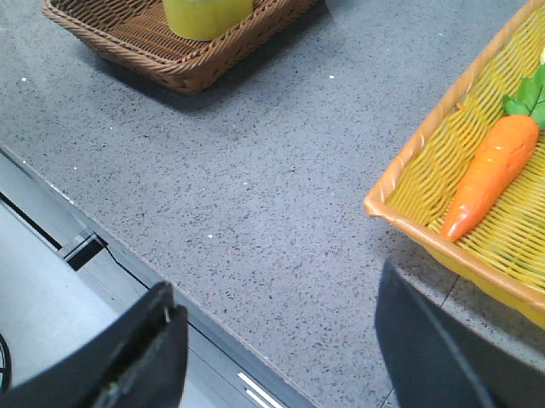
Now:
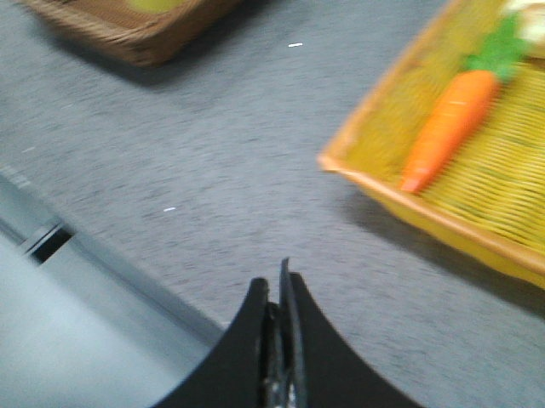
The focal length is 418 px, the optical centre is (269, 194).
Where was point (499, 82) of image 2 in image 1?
[538, 128]
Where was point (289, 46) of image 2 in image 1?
[325, 78]
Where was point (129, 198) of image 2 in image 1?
[171, 223]
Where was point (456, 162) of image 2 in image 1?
[498, 208]
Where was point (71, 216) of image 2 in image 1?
[113, 237]
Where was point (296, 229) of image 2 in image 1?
[335, 265]
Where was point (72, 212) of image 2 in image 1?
[117, 235]
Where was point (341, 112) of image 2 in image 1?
[379, 148]
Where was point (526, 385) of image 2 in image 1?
out of view
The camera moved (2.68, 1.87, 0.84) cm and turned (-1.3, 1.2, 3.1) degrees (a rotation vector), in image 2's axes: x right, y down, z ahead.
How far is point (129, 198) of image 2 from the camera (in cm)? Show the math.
Match in image 1: (171, 223)
Lens distortion: small
With the camera's turn undone = (171, 223) rotated by (1.3, -1.2, -3.1) degrees = (163, 219)
Disparity in x = 163 - 129 = 34 px
Pixels from centre = 163 - 269 = -106 px
Depth = (focal length * move right - pixels from centre * move ahead) / disparity = (418 * 2.68 - (-106) * 0.84) / 34 = (1120.24 - (-89.04)) / 34 = 1209.28 / 34 = 35.6 cm
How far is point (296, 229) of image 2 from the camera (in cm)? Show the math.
Match in image 1: (335, 265)
Lens distortion: small
With the camera's turn undone = (335, 265) rotated by (1.3, -1.2, -3.1) degrees = (329, 252)
Disparity in x = 329 - 296 = 33 px
Pixels from centre = 329 - 269 = 60 px
Depth = (focal length * move right - pixels from centre * move ahead) / disparity = (418 * 2.68 - 60 * 0.84) / 33 = (1120.24 - 50.4) / 33 = 1069.84 / 33 = 32.4 cm
